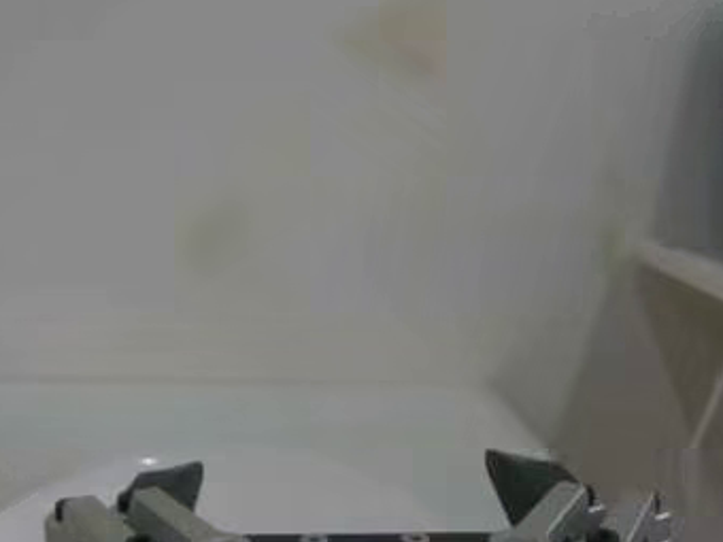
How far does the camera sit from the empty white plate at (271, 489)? Roughly 48 cm.
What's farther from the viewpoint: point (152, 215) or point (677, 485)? Point (677, 485).
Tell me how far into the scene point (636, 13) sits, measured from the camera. Roughly 66 cm.
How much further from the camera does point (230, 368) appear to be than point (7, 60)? Roughly 10 cm.
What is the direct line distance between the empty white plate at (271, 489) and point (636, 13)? Roughly 52 cm.
